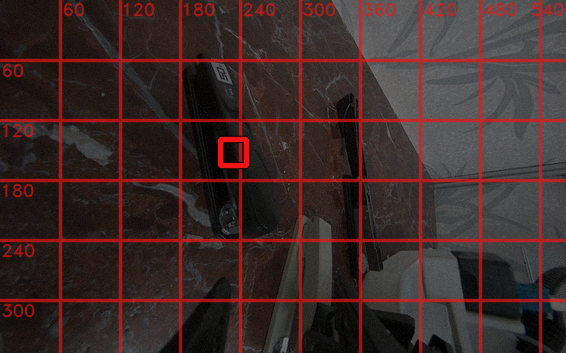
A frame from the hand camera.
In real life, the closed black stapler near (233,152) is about 140 millimeters long.
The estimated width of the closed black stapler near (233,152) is 50 millimeters.
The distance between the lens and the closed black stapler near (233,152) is 146 millimeters.
